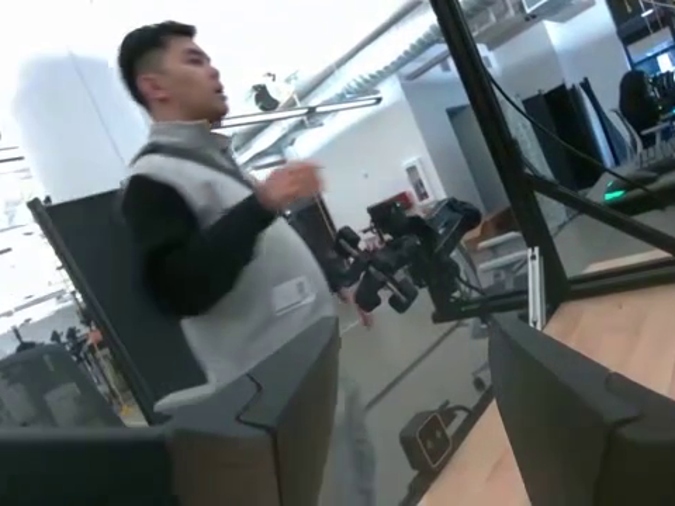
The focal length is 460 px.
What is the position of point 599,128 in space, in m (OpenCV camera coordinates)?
(3.106, -1.475, 5.147)

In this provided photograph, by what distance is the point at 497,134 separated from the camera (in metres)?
0.73

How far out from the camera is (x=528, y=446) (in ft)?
0.27

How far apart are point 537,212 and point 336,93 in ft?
14.19

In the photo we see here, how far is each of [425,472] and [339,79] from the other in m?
4.73

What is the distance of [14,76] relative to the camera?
2.88 meters

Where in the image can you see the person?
[210,241]

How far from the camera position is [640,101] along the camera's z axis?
3823mm

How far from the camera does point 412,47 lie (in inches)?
192.74

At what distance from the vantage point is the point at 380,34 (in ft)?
15.51

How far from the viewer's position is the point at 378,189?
485.5cm

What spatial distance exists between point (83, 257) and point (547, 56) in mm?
5631

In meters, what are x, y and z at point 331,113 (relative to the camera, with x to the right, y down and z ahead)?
(-0.055, -1.450, 4.760)

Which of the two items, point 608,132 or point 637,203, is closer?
point 637,203

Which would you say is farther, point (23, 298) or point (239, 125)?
point (239, 125)

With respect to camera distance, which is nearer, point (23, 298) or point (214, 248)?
point (214, 248)

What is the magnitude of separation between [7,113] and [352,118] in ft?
9.60

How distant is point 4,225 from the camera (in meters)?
2.88
